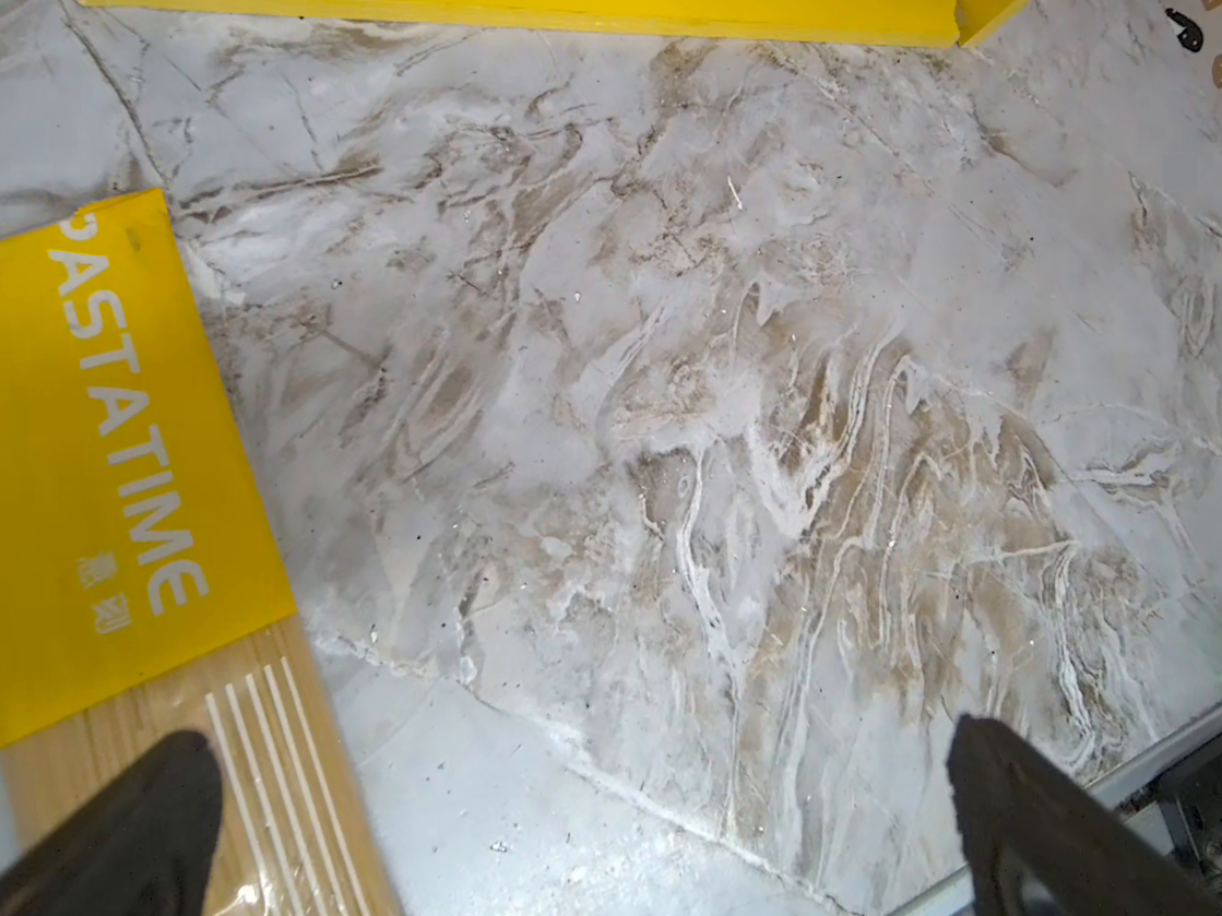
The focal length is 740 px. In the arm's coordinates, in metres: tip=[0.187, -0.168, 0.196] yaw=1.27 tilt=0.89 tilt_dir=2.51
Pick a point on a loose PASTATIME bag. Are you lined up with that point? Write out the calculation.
Loose PASTATIME bag: pixel (89, 437)
Going straight down, the gripper lands at: (384, 704)
Offset right in the image ≈ -0.098 m
Offset up in the image ≈ 0.074 m
Image right, in the arm's axes = (cos(yaw), sin(yaw)) = (cos(1.27), sin(1.27)) = (0.296, 0.955)
Image up, in the arm's axes = (-sin(yaw), cos(yaw)) = (-0.955, 0.296)
Move = offset right × image right + offset up × image up = -0.098 × (0.296, 0.955) + 0.074 × (-0.955, 0.296) = (-0.100, -0.072) m
New position = tip + move = (0.187, -0.168) + (-0.100, -0.072) = (0.087, -0.240) m
Length of the move = √((-0.100)² + (-0.072)²) = 0.123 m
Lined up (within 0.02 m)? 0.123 ≥ 0.02, so no
